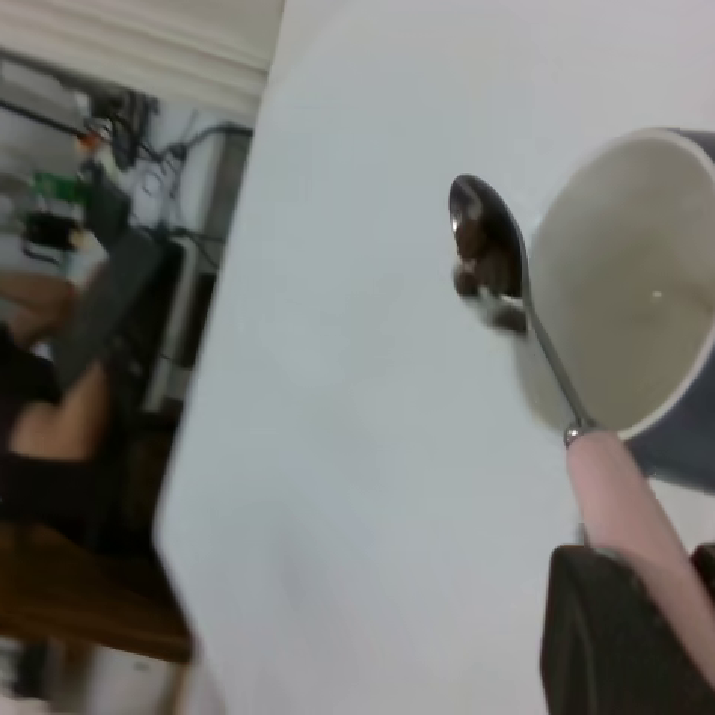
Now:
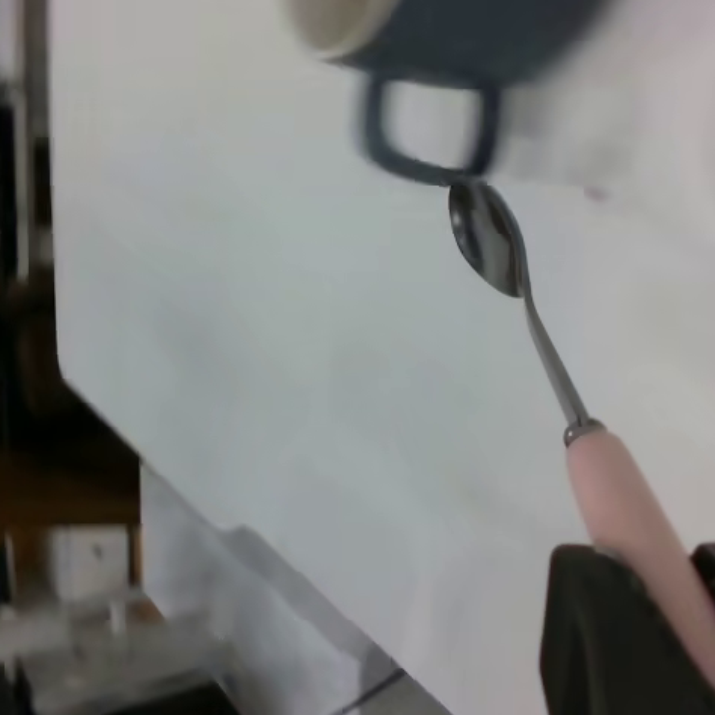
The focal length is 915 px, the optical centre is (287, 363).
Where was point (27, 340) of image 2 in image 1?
[140, 457]
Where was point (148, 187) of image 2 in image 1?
[298, 396]
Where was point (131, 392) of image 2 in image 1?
[227, 601]
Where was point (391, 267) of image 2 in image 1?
hidden
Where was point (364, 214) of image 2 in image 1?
[549, 545]
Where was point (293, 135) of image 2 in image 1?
[477, 414]
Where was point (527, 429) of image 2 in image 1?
out of view
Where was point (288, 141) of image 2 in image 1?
[470, 418]
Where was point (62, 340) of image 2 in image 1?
[171, 506]
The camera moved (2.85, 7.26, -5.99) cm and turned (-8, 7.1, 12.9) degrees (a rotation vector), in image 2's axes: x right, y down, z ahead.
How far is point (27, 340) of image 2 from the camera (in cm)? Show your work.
Match in image 1: (140, 457)
Lens distortion: small
Corrected for the turn = (140, 457) rotated by (8, -7.1, -12.9) degrees = (34, 375)
Shift in y = 375 - 340 = 35 px
Pixels from centre = 375 - 363 = 12 px
Depth = (focal length · move down - pixels from centre · move ahead) / shift = (915 · 7.26 - 12 · (-5.99)) / 35 = (6642.9 - (-71.88)) / 35 = 6714.78 / 35 = 191.9 cm
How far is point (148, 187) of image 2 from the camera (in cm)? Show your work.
Match in image 1: (298, 396)
Lens distortion: small
Corrected for the turn = (298, 396) rotated by (8, -7.1, -12.9) degrees = (177, 278)
Shift in y = 278 - 187 = 91 px
Pixels from centre = 278 - 363 = -85 px
Depth = (focal length · move down - pixels from centre · move ahead) / shift = (915 · 7.26 - (-85) · (-5.99)) / 91 = (6642.9 - 509.15) / 91 = 6133.75 / 91 = 67.4 cm
